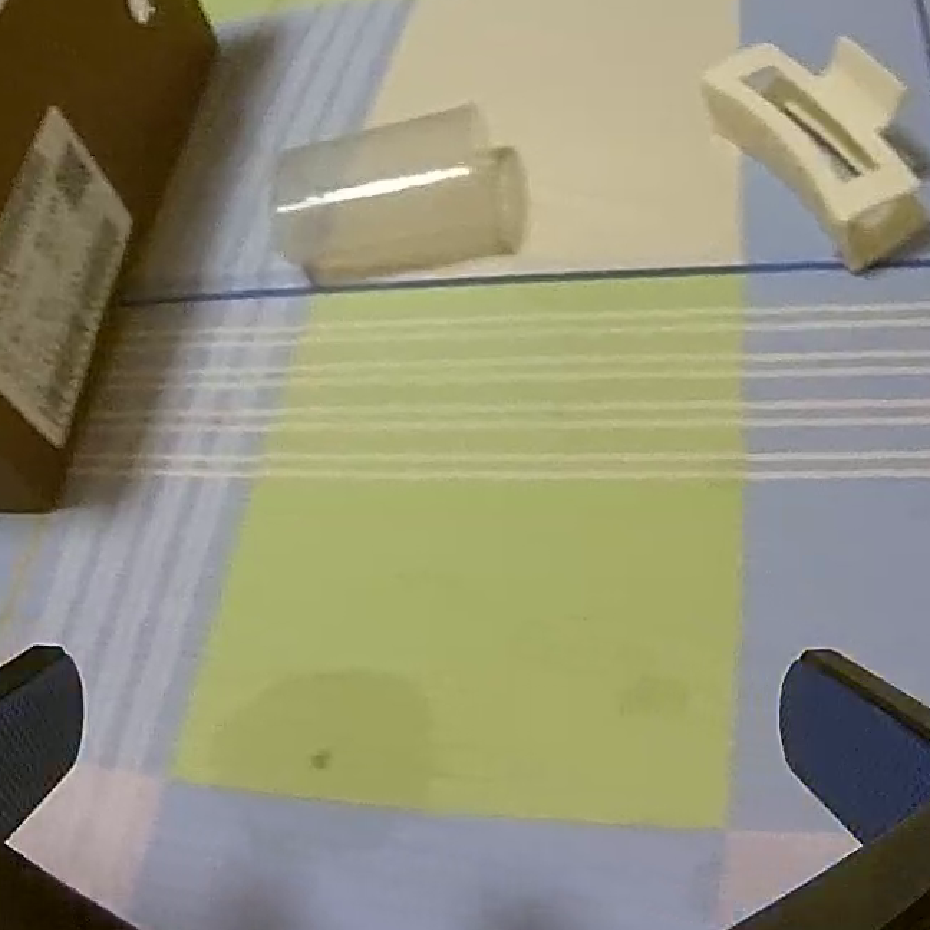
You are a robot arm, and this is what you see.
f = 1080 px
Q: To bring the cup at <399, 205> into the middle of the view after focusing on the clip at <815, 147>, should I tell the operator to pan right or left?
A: left
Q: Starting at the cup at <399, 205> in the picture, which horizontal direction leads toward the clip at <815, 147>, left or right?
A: right
